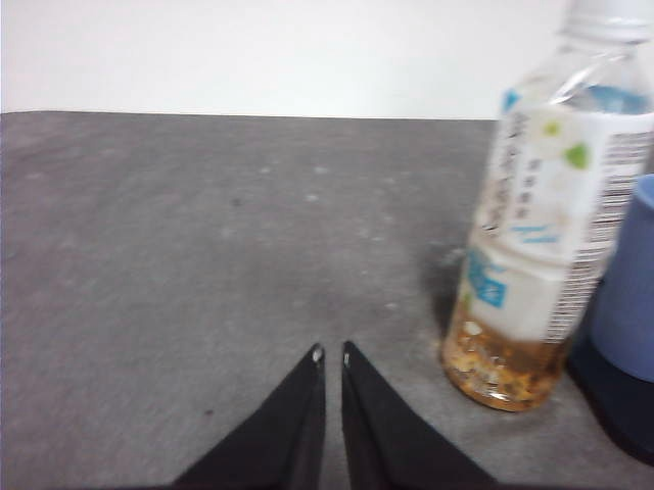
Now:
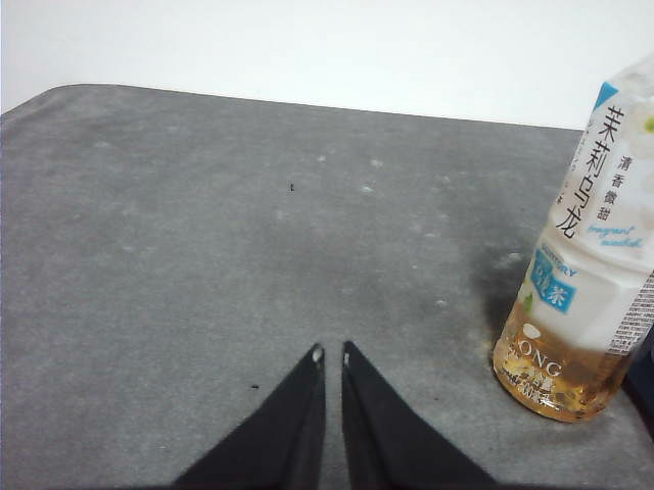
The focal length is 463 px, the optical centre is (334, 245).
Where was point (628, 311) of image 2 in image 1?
[557, 302]
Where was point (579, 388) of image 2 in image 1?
[525, 377]
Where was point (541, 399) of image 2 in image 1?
[489, 392]
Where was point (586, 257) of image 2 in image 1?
[512, 255]
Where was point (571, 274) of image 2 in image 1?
[501, 271]
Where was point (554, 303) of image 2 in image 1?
[490, 300]
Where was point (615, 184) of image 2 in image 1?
[529, 184]
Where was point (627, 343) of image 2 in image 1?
[561, 332]
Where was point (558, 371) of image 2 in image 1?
[502, 364]
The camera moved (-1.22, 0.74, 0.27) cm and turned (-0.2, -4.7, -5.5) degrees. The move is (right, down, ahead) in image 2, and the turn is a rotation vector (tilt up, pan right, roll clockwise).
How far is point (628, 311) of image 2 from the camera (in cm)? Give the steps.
Match in image 1: (557, 302)
Lens distortion: small
Without the rotation = (557, 302) rotated by (0.2, 4.7, 5.5) degrees = (599, 327)
Disparity in x = 599 − 628 = -29 px
Pixels from centre = 599 − 334 = 265 px
Depth = (focal length × move right − pixels from centre × move ahead) / disparity = (463 × (-1.22) − 265 × 0.27) / (-29) = (-564.86 − 71.55) / (-29) = -636.41 / (-29) = 21.9 cm
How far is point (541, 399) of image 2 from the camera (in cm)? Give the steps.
Match in image 1: (489, 392)
Lens distortion: small
Without the rotation = (489, 392) rotated by (0.2, 4.7, 5.5) degrees = (517, 411)
Disparity in x = 517 − 541 = -24 px
Pixels from centre = 517 − 334 = 183 px
Depth = (focal length × move right − pixels from centre × move ahead) / disparity = (463 × (-1.22) − 183 × 0.27) / (-24) = (-564.86 − 49.41) / (-24) = -614.27 / (-24) = 25.6 cm
